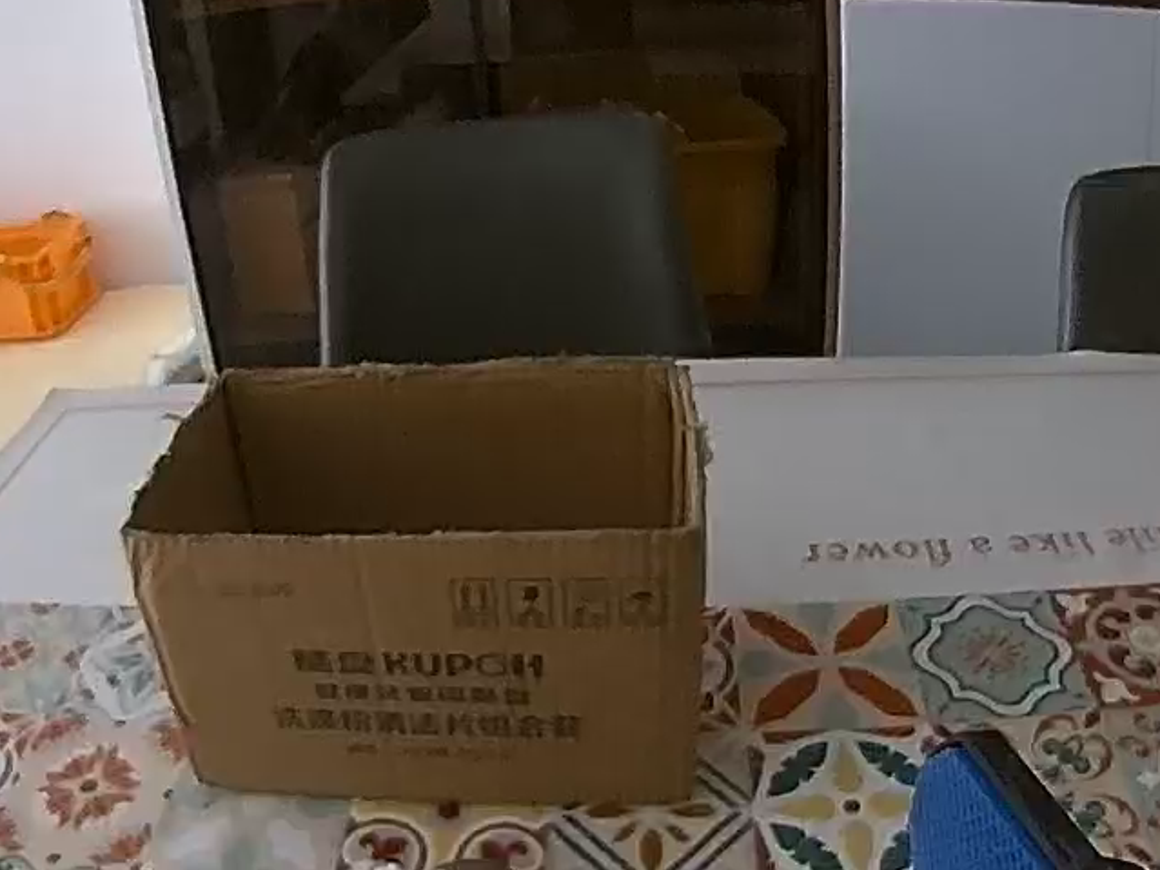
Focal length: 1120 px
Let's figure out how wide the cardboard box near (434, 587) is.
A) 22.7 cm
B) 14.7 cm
A

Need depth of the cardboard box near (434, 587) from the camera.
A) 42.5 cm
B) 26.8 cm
A

